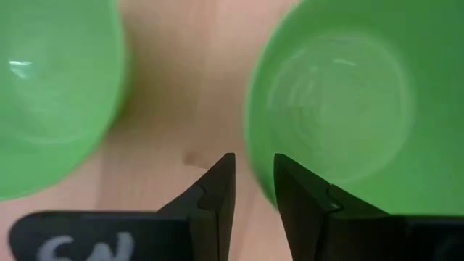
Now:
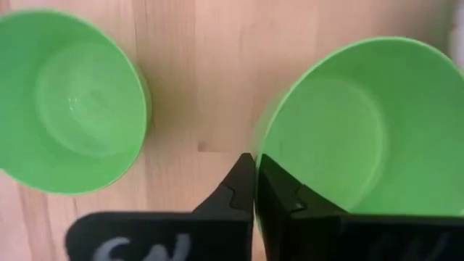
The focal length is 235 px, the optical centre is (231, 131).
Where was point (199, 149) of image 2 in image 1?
[186, 162]
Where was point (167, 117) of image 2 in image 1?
[152, 105]
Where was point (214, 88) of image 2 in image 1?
[230, 80]
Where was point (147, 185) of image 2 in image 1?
[98, 198]
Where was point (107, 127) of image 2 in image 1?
[56, 98]
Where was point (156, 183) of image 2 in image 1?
[112, 196]
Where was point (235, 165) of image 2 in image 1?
on the gripper
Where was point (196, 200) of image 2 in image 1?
hidden
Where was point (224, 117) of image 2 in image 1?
[234, 122]
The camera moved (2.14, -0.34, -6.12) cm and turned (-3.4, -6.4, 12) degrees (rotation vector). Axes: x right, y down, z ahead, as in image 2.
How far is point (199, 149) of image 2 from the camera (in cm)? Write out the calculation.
Match in image 1: (186, 162)
Lens distortion: small
With the camera's turn undone = (186, 162) rotated by (3.4, 6.4, -12) degrees = (219, 153)
Shift in x = 219 − 199 = 20 px
Pixels from centre = 219 − 231 = -12 px
Depth = (focal length × move right − pixels from centre × move ahead) / shift = (235 × 2.14 − (-12) × (-6.12)) / 20 = (502.9 − 73.44) / 20 = 429.46 / 20 = 21.5 cm
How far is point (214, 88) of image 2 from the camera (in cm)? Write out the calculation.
Match in image 1: (230, 80)
Lens distortion: small
With the camera's turn undone = (230, 80) rotated by (3.4, 6.4, -12) degrees = (244, 64)
Shift in x = 244 − 214 = 30 px
Pixels from centre = 244 − 231 = 13 px
Depth = (focal length × move right − pixels from centre × move ahead) / shift = (235 × 2.14 − 13 × (-6.12)) / 30 = (502.9 − (-79.56)) / 30 = 582.46 / 30 = 19.4 cm
